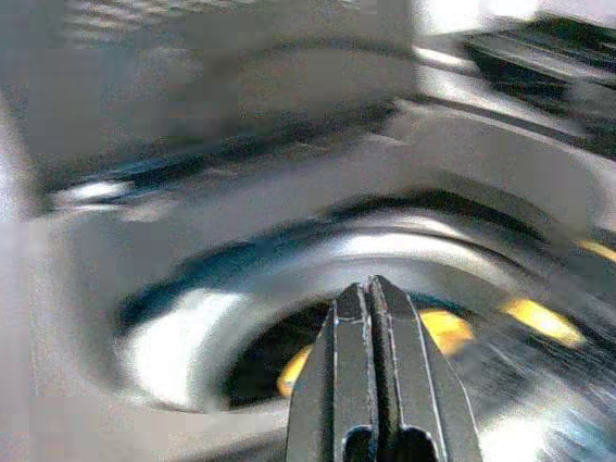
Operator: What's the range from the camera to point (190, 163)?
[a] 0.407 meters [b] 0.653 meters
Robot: a
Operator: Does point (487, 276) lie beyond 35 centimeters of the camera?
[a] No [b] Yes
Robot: b
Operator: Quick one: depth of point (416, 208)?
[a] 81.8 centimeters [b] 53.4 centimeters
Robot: b
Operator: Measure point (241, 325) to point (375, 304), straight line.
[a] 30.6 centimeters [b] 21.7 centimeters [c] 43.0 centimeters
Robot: c
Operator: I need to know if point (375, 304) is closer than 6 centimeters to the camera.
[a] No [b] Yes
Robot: a
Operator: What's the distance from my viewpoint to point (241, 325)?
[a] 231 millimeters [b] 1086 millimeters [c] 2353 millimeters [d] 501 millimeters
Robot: d
